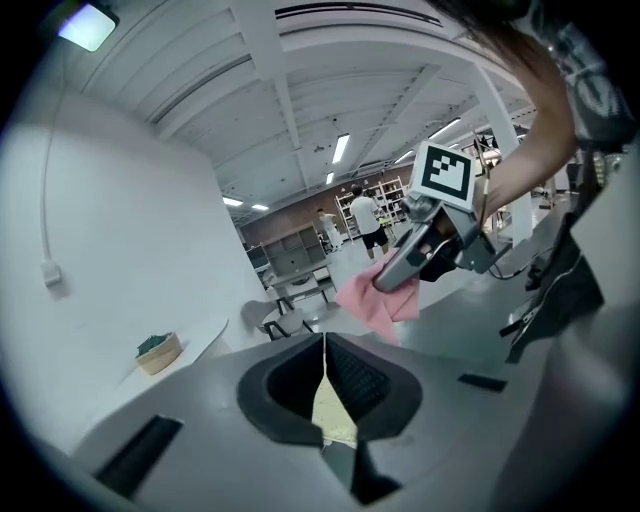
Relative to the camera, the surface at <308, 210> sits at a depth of 4.84 m.
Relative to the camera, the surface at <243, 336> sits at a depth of 1.32 m.
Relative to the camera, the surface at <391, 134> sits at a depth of 3.07 m.
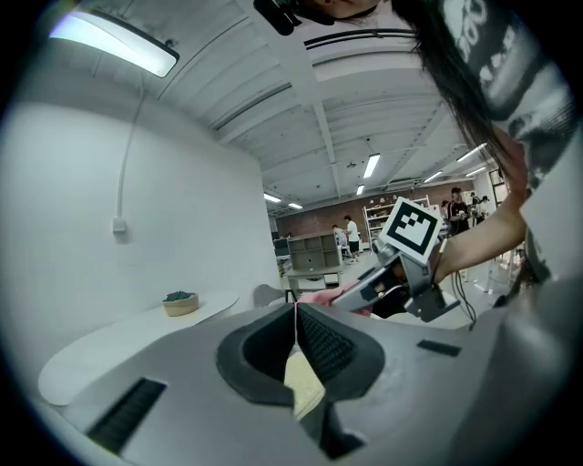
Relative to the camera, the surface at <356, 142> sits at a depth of 2.20 m.
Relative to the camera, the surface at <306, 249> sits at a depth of 2.50 m.
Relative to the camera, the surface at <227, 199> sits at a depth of 1.56 m.
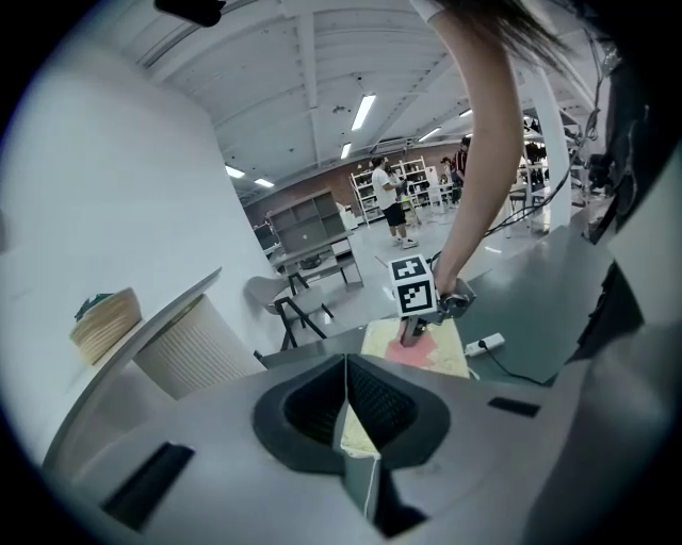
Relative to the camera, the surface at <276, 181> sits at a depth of 4.41 m.
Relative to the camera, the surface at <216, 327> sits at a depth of 0.37 m.
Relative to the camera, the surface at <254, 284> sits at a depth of 1.27 m.
